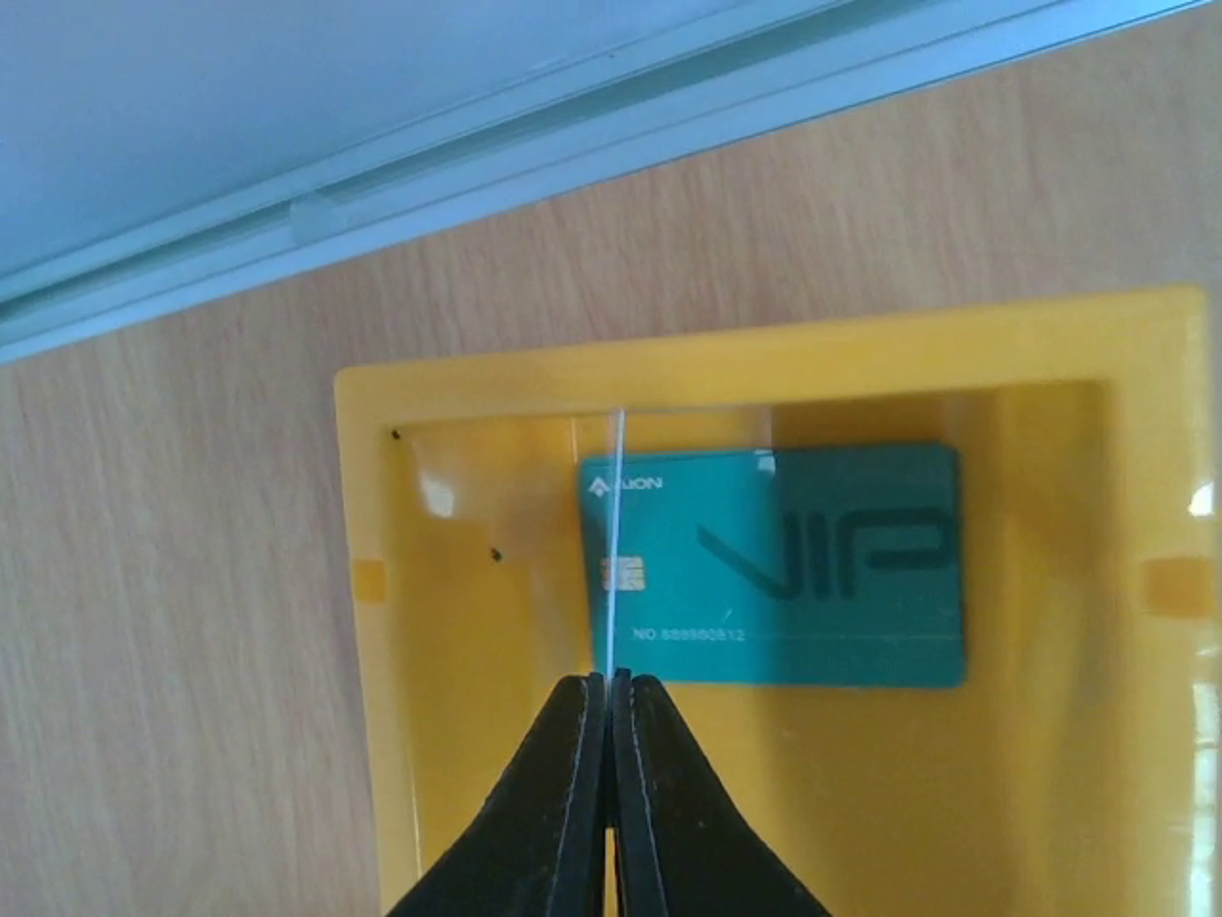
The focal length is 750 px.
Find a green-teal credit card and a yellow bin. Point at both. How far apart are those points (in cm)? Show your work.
Green-teal credit card: at (774, 564), depth ≈ 17.3 cm
Yellow bin: at (1041, 788), depth ≈ 15.8 cm
Offset across the image ≈ 7.0 cm
Depth offset = 17.3 - 15.8 = 1.5 cm
Total distance = sqrt(offset across the image^2 + depth offset^2) = sqrt(7.0^2 + 1.5^2) = 7.2 cm
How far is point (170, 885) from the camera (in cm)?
25.4
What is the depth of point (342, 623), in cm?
22.1
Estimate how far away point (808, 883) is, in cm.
18.0
